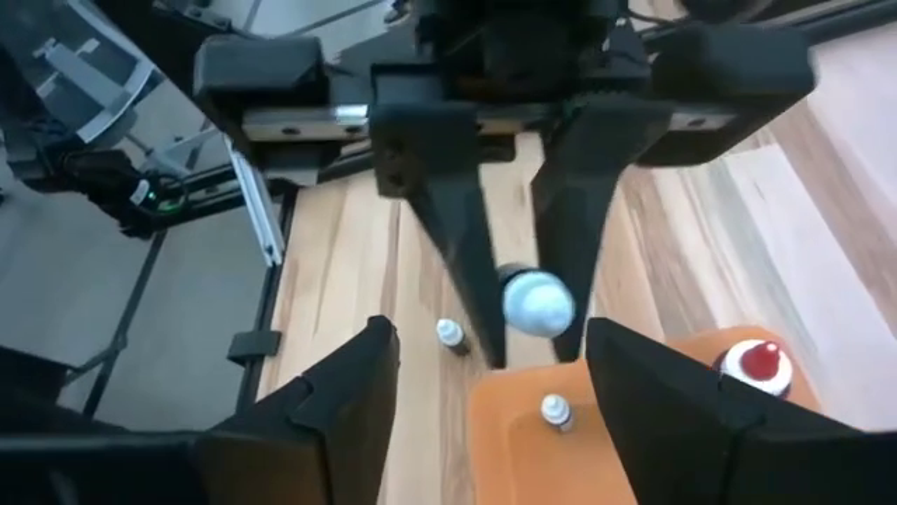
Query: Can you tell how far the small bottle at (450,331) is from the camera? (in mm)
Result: roughly 356 millimeters
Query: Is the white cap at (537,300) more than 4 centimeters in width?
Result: no
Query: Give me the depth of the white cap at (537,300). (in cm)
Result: roughly 12.2 centimeters
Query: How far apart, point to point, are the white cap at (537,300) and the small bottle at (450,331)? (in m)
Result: roughly 0.240 meters
